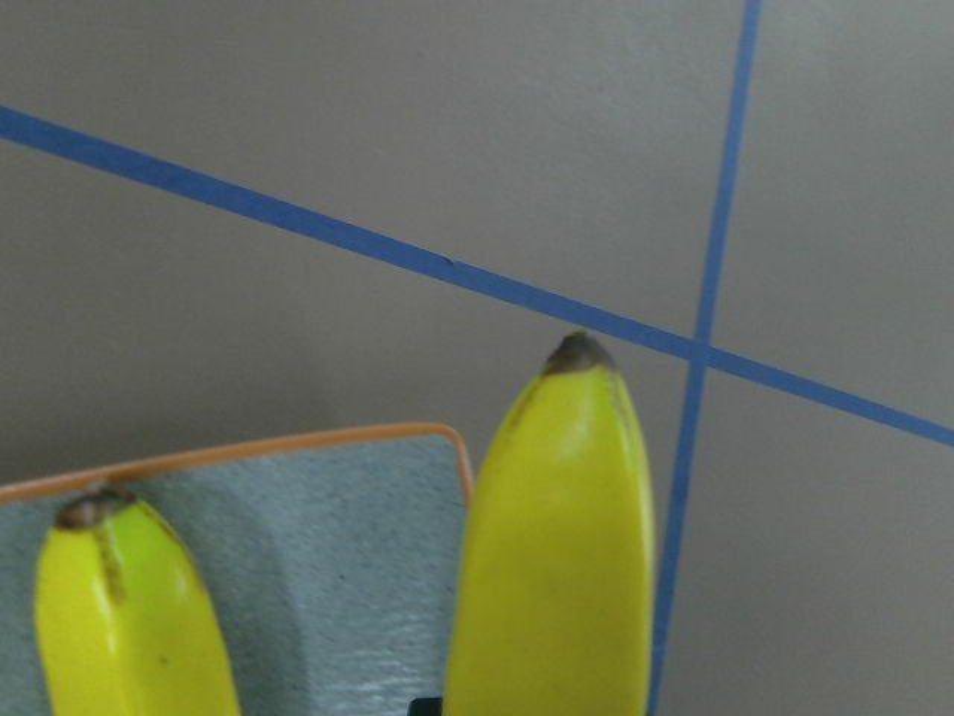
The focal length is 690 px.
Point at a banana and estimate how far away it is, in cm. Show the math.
Pixel: (552, 640)
Opposite edges: (467, 522), (653, 530)
Span in pixels = √((653 − 467)² + (530 − 522)²) = 186 px
Real span ≈ 3.2 cm
Depth = focal length × real span / span in pixels = 690 × 3.2 / 186 = 11.9 cm
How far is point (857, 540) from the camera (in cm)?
37.8
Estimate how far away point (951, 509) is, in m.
0.412
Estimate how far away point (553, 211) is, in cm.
30.8
